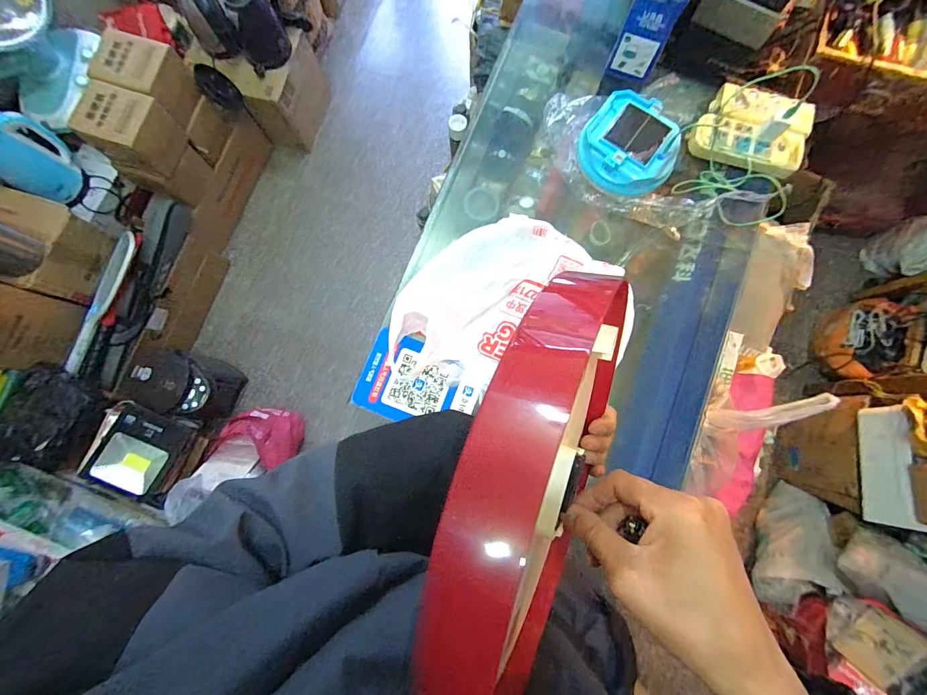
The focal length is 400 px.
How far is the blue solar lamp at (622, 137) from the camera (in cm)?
73.0
